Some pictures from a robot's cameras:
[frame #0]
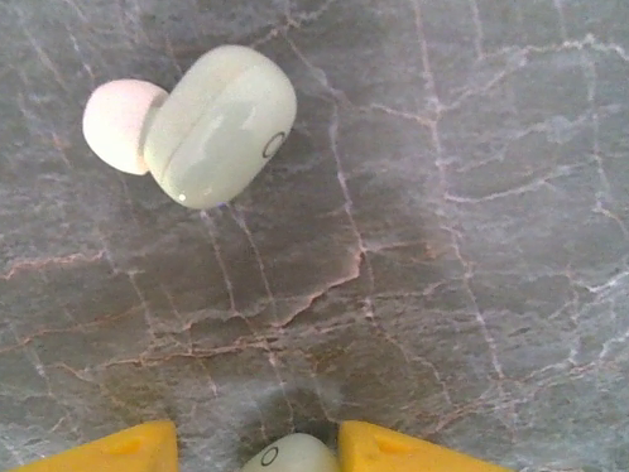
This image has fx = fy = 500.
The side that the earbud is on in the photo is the left.
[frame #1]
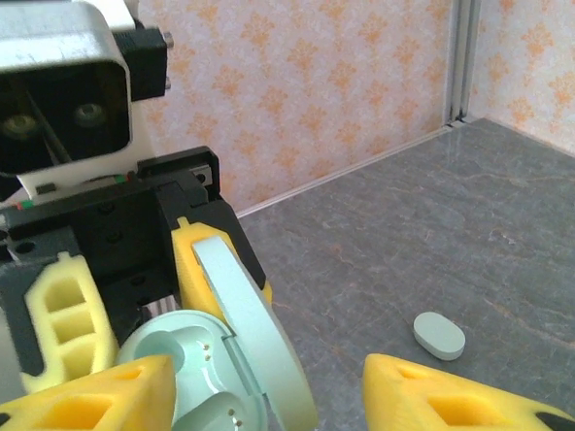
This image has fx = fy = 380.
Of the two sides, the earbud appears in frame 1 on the right.
